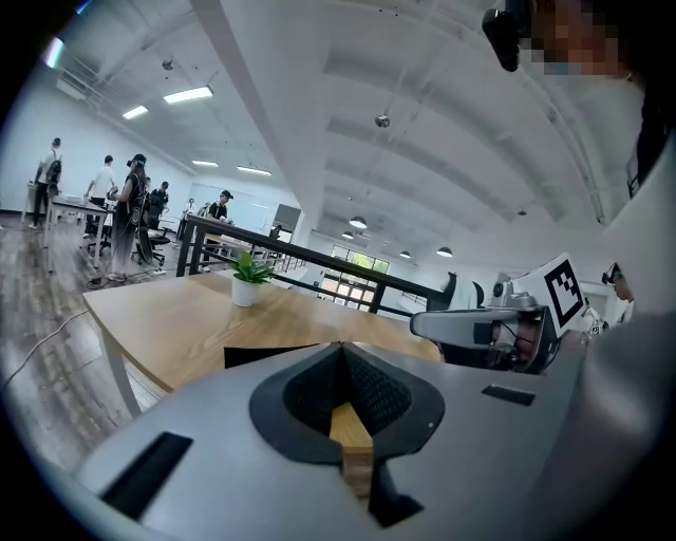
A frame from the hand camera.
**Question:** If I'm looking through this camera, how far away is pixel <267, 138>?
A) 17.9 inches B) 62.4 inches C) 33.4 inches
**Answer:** B) 62.4 inches

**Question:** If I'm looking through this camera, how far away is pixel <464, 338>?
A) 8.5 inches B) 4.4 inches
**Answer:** B) 4.4 inches

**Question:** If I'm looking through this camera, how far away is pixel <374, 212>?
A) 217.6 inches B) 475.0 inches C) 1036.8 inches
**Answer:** A) 217.6 inches

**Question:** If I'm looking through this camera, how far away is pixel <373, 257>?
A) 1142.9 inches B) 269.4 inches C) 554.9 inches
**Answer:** B) 269.4 inches

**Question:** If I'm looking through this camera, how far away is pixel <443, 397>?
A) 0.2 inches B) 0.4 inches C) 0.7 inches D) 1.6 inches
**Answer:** D) 1.6 inches

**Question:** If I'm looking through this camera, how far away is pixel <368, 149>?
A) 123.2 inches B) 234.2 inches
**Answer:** A) 123.2 inches

